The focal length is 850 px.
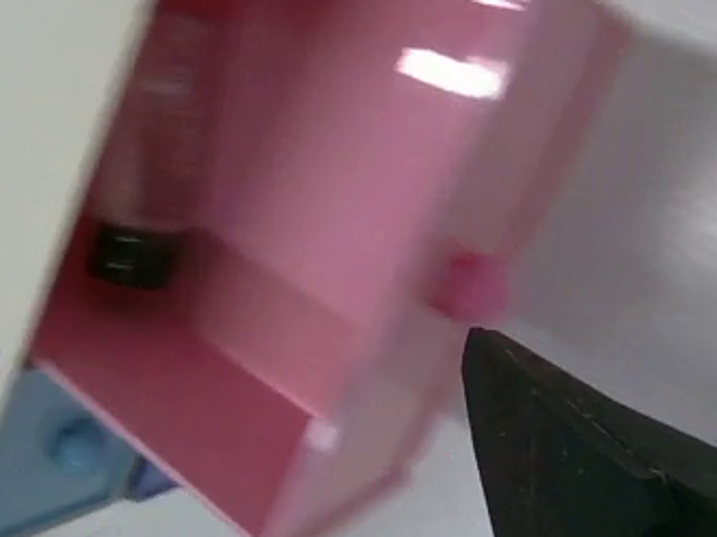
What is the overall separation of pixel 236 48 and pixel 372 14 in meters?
0.045

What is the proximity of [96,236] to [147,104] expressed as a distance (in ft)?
0.148

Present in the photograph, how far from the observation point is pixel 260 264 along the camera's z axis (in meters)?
0.279

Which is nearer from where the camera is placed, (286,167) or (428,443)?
(286,167)

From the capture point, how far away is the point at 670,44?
29.4cm

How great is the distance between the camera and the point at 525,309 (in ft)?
1.061

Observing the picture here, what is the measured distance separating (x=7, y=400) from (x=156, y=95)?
9.8 centimetres

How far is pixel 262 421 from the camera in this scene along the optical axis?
0.832 feet

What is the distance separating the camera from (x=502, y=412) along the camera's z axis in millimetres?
133

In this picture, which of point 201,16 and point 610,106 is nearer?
point 201,16

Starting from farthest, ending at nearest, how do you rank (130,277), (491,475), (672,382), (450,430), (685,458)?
(450,430), (672,382), (130,277), (491,475), (685,458)

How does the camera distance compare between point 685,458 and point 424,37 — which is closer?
point 685,458

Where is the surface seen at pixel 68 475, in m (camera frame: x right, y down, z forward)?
(-0.098, 0.070, 0.277)

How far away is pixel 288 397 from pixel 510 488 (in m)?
0.150

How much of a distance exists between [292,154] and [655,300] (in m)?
0.134

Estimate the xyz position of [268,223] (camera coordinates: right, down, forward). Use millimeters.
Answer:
(-30, -15, 277)

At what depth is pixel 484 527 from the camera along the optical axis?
0.336m

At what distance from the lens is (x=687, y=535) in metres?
0.078

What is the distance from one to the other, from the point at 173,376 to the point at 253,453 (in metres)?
0.037

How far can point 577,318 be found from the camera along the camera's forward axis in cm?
31.4

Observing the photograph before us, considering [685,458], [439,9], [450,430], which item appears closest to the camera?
[685,458]

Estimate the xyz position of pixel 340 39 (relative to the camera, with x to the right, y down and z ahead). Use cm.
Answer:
(-0.6, -7.0, 25.9)

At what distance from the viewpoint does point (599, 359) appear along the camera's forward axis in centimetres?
31.1
